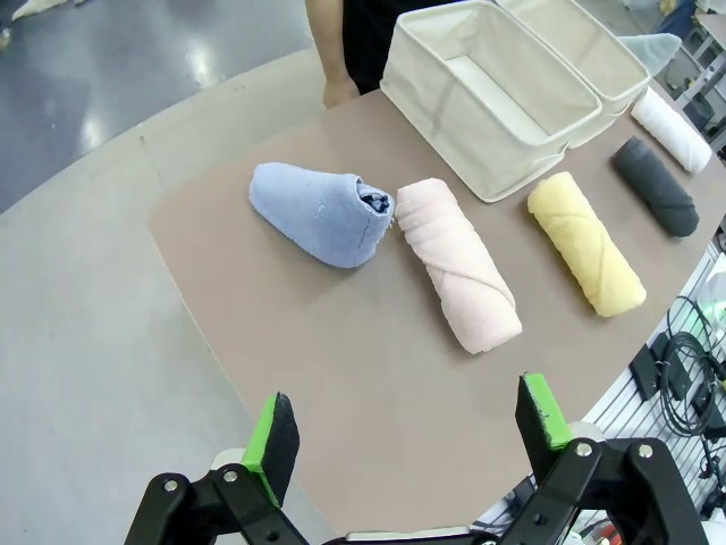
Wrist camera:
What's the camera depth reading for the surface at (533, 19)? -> 700 millimeters.
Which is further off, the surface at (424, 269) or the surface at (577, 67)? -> The surface at (577, 67).
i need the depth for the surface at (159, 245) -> 502 millimeters.
